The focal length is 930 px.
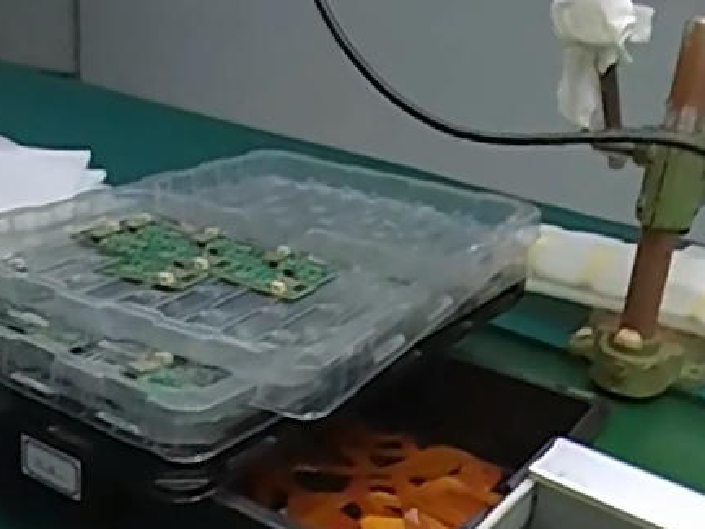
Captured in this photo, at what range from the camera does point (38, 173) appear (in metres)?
1.338

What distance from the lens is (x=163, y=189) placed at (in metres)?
0.839

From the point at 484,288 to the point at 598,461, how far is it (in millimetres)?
341

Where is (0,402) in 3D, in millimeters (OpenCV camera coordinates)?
(-219, 86, 571)

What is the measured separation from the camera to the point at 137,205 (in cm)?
82.6

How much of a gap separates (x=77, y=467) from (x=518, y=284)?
1.432ft

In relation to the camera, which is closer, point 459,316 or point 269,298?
point 269,298

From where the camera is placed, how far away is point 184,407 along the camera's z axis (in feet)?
1.626

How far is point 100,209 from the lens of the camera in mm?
777

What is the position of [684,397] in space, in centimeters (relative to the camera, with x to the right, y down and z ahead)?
(30.6, 12.3, 85.9)

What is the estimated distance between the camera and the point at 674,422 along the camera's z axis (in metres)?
0.839

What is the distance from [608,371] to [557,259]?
0.590 feet

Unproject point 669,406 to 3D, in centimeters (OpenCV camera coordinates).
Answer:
(28.9, 12.9, 84.9)

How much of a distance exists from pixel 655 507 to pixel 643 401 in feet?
1.468

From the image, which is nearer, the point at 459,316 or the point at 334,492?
the point at 334,492

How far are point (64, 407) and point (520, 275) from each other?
0.450m

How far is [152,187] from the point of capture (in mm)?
836

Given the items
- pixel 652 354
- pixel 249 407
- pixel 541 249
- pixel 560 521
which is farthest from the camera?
pixel 541 249

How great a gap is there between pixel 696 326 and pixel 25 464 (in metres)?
0.604

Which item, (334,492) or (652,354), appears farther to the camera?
(652,354)

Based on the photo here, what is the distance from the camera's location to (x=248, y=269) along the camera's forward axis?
0.696 metres

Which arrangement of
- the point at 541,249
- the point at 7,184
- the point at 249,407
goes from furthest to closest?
the point at 7,184, the point at 541,249, the point at 249,407

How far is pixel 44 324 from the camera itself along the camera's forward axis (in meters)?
0.587
